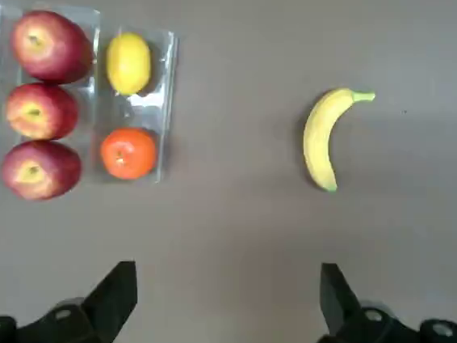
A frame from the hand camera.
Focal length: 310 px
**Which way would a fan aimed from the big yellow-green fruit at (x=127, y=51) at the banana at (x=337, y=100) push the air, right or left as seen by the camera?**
right

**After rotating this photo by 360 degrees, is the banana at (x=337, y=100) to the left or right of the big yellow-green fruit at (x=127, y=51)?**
right

